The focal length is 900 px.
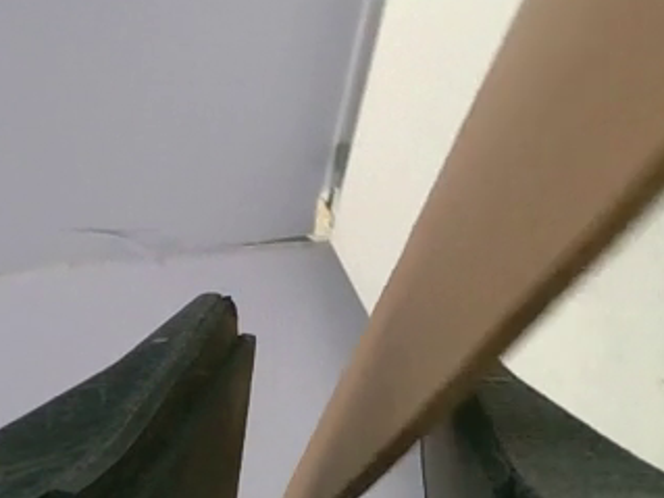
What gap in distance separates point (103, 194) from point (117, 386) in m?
0.567

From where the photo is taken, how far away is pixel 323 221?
2.381ft

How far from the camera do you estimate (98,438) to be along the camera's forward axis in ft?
0.284

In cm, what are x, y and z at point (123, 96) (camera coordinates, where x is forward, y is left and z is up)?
(59.8, 13.8, 10.1)

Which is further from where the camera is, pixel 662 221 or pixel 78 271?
pixel 78 271

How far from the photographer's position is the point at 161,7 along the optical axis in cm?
56.2

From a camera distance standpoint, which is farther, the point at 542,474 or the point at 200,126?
the point at 200,126

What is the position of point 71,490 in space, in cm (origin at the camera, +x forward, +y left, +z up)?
(7.1, 2.0, -1.9)

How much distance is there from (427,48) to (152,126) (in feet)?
0.682

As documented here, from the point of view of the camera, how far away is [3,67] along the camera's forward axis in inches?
21.76

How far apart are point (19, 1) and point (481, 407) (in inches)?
19.71

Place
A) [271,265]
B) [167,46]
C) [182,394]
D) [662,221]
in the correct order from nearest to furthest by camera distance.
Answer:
1. [182,394]
2. [662,221]
3. [167,46]
4. [271,265]

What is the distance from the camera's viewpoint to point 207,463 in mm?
117

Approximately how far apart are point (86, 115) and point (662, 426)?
1.343 feet

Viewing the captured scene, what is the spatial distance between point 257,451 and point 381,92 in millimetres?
249

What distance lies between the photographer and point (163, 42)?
22.87 inches

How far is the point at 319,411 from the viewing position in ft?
2.064

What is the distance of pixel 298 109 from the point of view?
66.1cm

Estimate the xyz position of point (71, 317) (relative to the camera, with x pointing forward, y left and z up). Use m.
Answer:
(0.649, 0.185, -0.048)

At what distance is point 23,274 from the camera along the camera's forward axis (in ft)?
2.198

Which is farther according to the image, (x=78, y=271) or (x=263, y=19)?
(x=78, y=271)

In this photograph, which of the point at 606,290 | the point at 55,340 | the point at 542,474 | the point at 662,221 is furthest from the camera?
the point at 55,340

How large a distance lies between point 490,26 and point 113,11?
23.8cm
